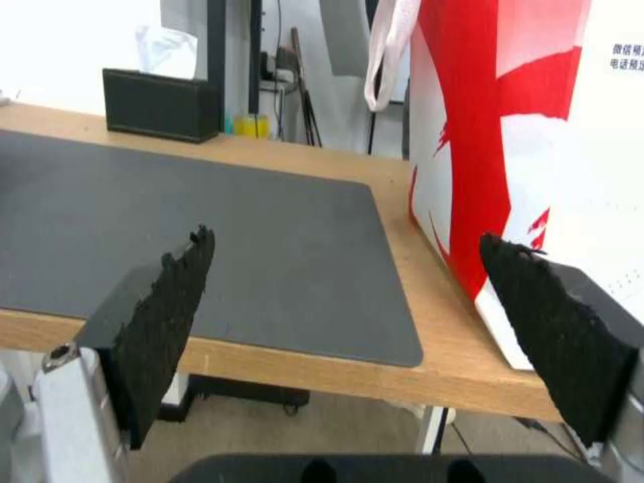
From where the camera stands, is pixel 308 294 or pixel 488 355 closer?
pixel 488 355

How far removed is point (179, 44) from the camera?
682 mm

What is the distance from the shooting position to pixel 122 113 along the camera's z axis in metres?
0.68

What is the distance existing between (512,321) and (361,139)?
3.03 metres

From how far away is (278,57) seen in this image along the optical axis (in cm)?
246.0

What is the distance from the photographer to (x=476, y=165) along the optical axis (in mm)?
253

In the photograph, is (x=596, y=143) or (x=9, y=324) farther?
(x=9, y=324)

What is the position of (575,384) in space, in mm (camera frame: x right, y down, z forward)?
(65, 27, 83)

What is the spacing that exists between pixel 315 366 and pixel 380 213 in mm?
281

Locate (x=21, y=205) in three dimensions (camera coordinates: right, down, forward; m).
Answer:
(-0.349, -0.033, 0.373)

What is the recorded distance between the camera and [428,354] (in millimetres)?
250

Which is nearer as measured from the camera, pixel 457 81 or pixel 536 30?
pixel 536 30

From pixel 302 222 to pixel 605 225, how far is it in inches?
11.92

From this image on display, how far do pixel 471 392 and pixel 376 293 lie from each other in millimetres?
104

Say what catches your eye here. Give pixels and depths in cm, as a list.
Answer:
- takeout bag (603, 135): 19.1 cm

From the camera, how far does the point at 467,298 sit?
0.32m

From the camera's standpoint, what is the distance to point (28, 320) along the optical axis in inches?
9.74

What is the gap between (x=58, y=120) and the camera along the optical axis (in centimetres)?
70.0
